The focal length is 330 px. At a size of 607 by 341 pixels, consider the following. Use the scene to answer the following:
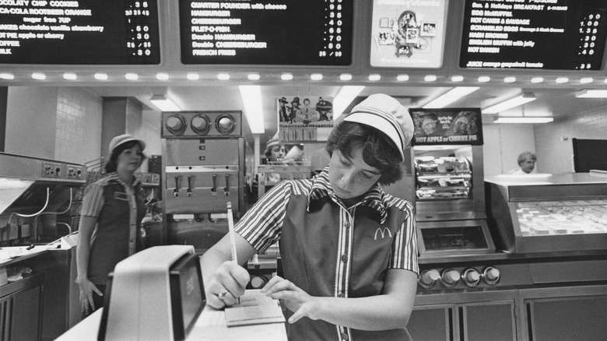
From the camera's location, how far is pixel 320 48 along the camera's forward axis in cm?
198

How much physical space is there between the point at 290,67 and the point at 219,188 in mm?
1652

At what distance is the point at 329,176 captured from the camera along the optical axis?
1.09 m

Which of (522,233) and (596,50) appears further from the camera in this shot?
(522,233)

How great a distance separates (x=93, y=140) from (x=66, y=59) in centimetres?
485

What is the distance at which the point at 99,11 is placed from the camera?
187 centimetres

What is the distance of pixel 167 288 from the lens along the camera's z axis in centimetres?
68

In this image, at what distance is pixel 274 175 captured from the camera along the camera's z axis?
318 cm

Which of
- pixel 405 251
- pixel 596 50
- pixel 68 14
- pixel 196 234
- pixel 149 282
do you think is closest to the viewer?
pixel 149 282

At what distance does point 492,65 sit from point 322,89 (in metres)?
4.40

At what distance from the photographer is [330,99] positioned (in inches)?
124

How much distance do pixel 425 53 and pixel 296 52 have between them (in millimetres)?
788

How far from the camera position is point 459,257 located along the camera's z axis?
2.61 meters

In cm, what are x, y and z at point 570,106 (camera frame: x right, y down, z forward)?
(601, -144, 751)

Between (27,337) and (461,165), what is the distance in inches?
163

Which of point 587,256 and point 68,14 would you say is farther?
point 587,256

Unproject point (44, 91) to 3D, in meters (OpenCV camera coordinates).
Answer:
(-3.55, -1.08, 4.58)

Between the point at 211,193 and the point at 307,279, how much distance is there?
7.68 feet

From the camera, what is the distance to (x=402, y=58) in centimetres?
204

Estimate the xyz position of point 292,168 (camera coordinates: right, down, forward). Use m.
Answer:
(-0.11, -0.02, 3.22)

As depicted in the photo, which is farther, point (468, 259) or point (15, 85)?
point (468, 259)

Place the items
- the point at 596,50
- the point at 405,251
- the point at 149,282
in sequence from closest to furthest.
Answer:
the point at 149,282 < the point at 405,251 < the point at 596,50

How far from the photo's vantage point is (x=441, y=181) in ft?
9.71
